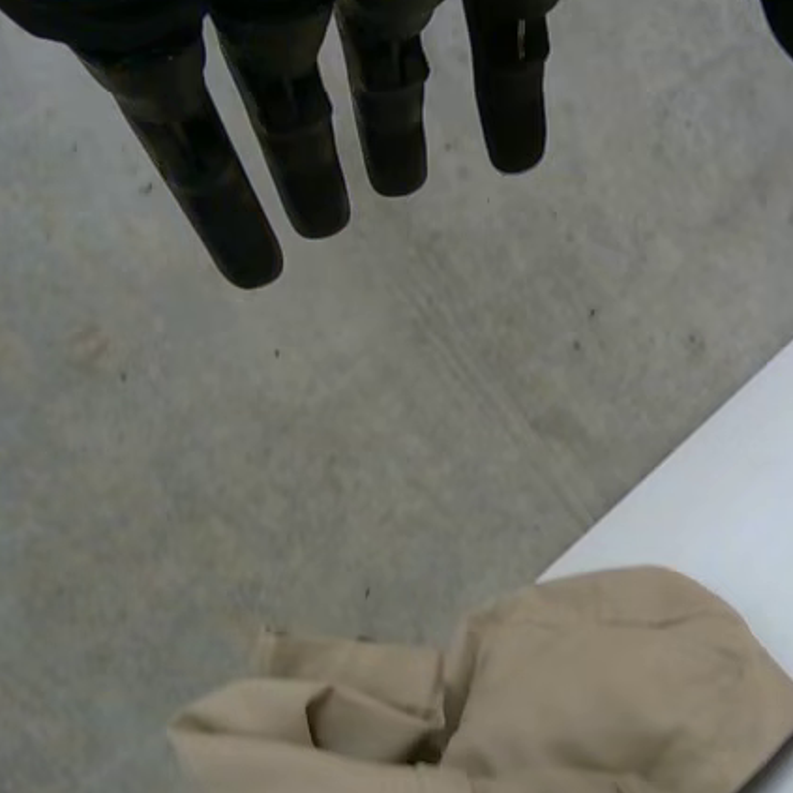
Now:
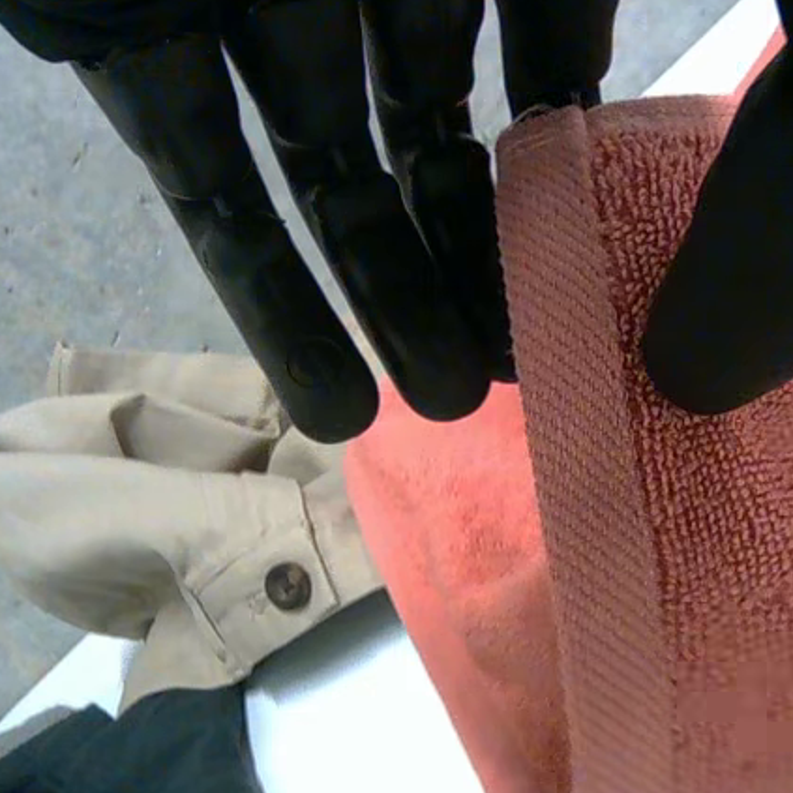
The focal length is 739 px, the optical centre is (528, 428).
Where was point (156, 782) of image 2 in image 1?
out of view
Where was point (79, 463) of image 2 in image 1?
[281, 757]
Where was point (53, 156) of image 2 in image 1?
[262, 430]
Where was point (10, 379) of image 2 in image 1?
[202, 618]
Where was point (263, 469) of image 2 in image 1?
[436, 761]
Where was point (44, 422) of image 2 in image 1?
[249, 705]
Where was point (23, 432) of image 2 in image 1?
[230, 714]
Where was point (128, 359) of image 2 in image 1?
[319, 645]
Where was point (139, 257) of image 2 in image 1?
[319, 512]
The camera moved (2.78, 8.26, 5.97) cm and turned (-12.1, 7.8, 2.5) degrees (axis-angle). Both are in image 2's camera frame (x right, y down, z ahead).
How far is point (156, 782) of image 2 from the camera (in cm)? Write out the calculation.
Same point in image 1: out of view, so can't triangulate
Depth by eye: about 27.1 cm
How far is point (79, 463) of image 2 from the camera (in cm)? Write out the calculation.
Same point in image 1: (281, 757)
Lens distortion: small
Corrected for the turn = (281, 757) rotated by (12.1, -7.8, -2.5) degrees = (197, 608)
Parallax in y = 608 - 463 = 145 px
Pixels from centre = 608 - 428 = 180 px
Depth = (focal length * move down - pixels from centre * move ahead) / parallax = (739 * 8.26 - 180 * 5.97) / 145 = (6104.14 - 1074.6) / 145 = 5029.54 / 145 = 34.7 cm
